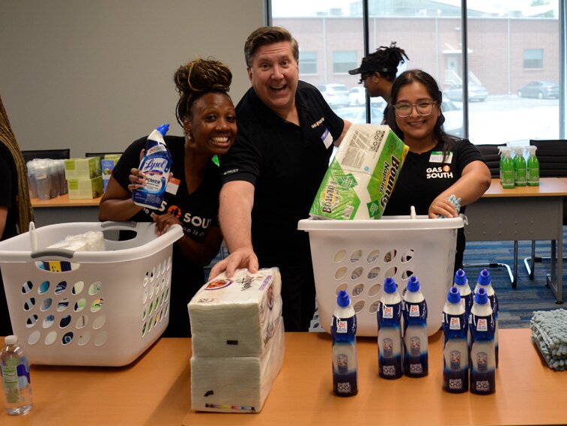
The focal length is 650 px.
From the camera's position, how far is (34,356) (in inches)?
64.1

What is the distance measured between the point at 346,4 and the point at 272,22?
869 mm

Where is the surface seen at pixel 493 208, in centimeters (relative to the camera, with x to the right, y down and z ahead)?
(143, -3, 438)

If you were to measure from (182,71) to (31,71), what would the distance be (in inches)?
242

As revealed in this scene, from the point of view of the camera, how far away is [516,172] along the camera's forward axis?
4518mm

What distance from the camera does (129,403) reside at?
144 centimetres

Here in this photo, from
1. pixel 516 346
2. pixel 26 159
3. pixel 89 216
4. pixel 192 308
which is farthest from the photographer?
pixel 26 159

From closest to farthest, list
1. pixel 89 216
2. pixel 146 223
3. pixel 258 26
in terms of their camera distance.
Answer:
pixel 146 223 → pixel 89 216 → pixel 258 26

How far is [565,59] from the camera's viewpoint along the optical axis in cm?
718

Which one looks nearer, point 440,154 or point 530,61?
point 440,154

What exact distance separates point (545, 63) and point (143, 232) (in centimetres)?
667

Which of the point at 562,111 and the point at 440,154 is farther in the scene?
the point at 562,111

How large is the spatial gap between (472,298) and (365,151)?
1.52ft

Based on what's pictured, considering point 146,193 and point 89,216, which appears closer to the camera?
point 146,193

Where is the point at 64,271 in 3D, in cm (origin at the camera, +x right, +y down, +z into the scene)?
(-51, 14, 152)

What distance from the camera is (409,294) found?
1411 mm

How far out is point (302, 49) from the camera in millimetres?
7470

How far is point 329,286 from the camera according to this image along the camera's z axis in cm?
160

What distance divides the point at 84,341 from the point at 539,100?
7.00 metres

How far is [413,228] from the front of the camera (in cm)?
152

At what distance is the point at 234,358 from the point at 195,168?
828mm

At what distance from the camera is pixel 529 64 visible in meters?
7.41

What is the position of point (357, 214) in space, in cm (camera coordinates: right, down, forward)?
(19, 0, 162)
